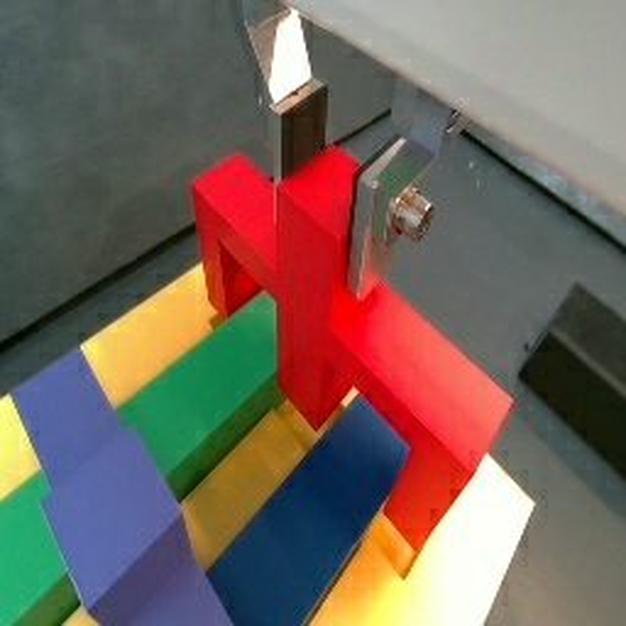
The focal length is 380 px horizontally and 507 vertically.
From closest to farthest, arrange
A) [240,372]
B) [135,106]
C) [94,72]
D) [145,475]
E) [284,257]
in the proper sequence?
[145,475], [284,257], [240,372], [94,72], [135,106]

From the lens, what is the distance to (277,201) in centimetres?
13.9

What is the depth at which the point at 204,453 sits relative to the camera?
18.7cm

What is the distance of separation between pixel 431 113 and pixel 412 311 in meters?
0.069

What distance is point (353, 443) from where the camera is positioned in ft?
0.617

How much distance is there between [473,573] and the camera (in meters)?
0.190

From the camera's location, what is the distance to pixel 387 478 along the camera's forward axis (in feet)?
0.594

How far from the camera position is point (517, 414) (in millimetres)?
307

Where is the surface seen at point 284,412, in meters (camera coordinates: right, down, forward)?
(-0.013, 0.046, 0.247)

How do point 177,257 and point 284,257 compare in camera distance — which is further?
point 177,257

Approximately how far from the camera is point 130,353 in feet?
0.746

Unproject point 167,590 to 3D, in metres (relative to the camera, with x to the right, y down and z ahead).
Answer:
(-0.048, 0.071, 0.131)

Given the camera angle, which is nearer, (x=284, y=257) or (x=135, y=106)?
(x=284, y=257)

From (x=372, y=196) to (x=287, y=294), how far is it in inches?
2.38

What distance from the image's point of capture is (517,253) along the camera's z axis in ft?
1.353

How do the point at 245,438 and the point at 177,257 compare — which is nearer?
the point at 245,438

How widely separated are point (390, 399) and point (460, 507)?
0.105 meters

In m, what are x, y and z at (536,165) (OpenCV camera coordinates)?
(0.292, -0.143, 0.479)

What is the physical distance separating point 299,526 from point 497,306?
284mm

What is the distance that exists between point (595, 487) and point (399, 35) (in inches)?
12.54

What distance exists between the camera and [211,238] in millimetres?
194

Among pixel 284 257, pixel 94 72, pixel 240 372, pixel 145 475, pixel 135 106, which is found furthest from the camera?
pixel 135 106

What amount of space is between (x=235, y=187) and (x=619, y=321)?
13.31 inches
